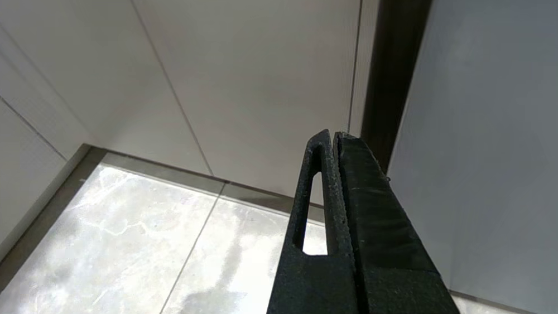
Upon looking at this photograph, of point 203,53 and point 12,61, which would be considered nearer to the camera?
point 203,53

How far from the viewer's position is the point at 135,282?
89.4 centimetres

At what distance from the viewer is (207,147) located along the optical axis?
79.9 cm

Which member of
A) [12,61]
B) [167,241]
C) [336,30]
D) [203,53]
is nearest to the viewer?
[336,30]

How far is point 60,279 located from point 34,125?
0.380m

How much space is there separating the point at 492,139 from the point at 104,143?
891mm

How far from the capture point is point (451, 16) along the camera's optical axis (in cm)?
28.7

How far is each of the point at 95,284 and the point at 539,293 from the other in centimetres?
96.9

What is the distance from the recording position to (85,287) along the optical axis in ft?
2.965

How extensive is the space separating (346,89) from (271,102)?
0.136m

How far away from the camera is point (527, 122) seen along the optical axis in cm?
33.3

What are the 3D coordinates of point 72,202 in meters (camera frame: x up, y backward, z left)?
(-0.124, -1.031, 0.565)

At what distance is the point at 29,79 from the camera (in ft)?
2.607

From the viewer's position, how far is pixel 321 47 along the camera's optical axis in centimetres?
47.3

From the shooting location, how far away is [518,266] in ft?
1.872

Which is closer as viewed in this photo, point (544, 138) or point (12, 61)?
point (544, 138)

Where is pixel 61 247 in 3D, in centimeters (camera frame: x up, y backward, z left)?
(-23.3, -96.8, 55.8)

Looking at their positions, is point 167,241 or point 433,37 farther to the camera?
point 167,241

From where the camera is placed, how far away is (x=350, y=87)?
20.46 inches

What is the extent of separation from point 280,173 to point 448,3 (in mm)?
554

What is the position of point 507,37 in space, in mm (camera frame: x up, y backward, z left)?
(99, -278, -187)

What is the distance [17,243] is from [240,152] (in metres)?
0.624

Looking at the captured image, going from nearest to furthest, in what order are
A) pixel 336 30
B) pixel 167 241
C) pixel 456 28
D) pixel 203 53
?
pixel 456 28
pixel 336 30
pixel 203 53
pixel 167 241
